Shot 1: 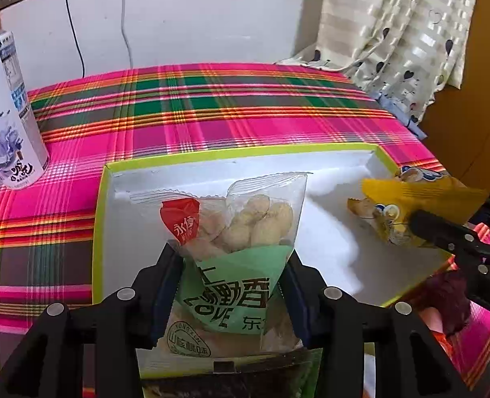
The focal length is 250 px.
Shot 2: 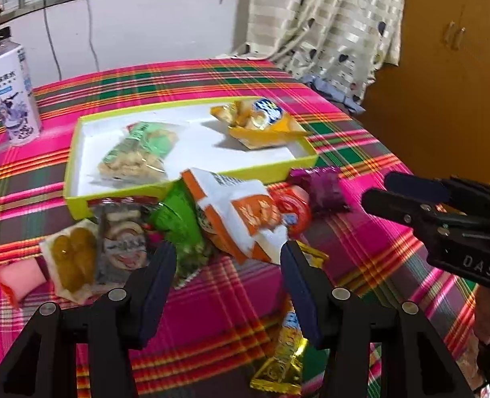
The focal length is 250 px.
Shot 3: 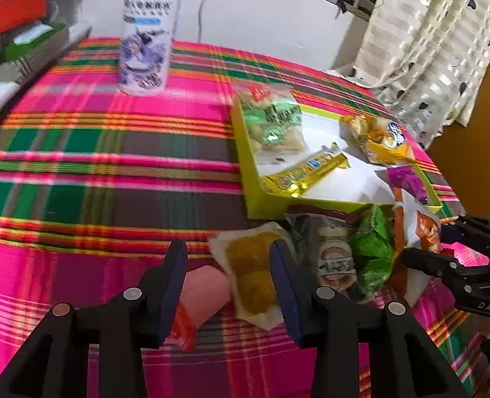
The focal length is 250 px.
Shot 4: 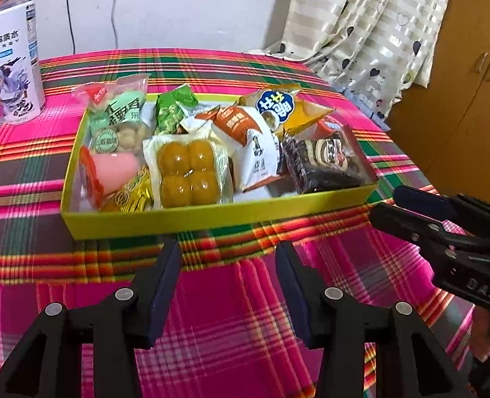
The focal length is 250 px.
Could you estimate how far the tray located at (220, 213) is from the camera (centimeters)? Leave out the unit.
17.1
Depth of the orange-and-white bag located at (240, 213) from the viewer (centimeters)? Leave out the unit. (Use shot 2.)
16.5
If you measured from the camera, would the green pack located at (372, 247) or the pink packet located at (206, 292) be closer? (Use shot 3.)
pink packet
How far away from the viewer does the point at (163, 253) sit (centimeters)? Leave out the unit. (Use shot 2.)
10.2
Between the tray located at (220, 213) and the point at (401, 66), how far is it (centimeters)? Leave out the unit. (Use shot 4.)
99.7
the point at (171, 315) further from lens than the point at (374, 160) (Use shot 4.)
no
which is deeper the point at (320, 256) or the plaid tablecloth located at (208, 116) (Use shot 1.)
plaid tablecloth located at (208, 116)
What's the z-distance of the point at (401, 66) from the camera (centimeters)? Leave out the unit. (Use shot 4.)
72.6
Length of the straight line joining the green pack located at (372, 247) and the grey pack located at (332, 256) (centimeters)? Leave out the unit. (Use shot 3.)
3.9
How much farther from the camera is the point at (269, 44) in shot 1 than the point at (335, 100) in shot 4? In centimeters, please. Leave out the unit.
13.9
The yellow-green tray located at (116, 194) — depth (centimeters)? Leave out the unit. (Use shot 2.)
19.7
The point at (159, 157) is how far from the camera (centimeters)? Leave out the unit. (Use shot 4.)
17.1
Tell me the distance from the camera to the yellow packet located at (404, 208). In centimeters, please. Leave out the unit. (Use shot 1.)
14.6
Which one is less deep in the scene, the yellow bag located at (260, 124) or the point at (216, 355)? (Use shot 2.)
point at (216, 355)
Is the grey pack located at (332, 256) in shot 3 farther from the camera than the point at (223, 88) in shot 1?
no
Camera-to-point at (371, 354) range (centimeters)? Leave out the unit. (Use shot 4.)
14.6
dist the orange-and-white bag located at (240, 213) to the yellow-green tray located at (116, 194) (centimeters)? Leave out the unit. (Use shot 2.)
11.6
